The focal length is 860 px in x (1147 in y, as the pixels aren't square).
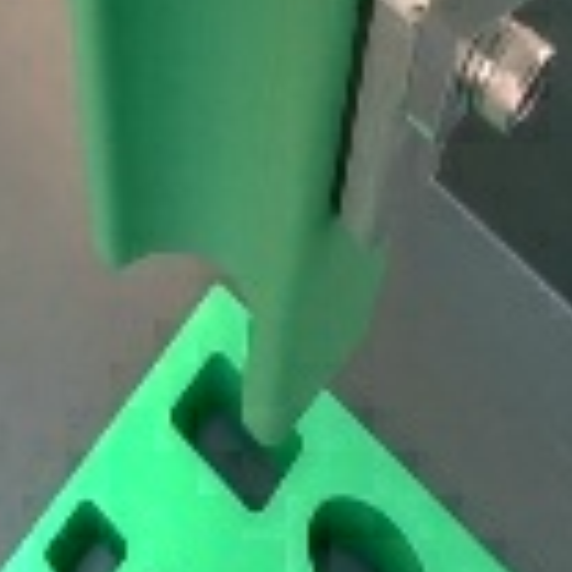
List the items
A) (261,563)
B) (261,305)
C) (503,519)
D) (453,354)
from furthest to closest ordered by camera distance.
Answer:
(453,354) → (503,519) → (261,563) → (261,305)

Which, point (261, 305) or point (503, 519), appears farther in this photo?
point (503, 519)

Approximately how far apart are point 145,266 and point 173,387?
91mm

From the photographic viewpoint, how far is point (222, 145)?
16.9 centimetres

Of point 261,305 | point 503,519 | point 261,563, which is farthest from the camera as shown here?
point 503,519

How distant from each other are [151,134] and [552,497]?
0.326 metres

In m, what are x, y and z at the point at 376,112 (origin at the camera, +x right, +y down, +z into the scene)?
(0.012, -0.018, 0.119)

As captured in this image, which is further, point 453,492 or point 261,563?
point 453,492

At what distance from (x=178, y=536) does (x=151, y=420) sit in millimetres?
41

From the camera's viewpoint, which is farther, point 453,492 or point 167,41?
point 453,492

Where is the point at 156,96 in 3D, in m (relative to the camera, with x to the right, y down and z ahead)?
(-0.026, -0.028, 0.167)

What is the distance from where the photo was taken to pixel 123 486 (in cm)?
37.2

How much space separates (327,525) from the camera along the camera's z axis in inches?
15.74

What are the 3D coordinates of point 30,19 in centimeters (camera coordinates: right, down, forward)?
(-16.2, -12.7, 52.5)

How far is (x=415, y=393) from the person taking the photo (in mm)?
454

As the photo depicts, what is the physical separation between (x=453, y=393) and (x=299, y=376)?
29.6cm

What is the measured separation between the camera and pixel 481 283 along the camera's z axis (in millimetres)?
482

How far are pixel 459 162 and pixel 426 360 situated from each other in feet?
0.281

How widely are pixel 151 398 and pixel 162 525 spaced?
0.044m

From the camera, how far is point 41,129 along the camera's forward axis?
495mm

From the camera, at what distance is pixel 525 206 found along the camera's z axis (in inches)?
18.38

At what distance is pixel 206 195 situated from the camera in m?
0.180

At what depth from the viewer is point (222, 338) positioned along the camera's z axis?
401 mm
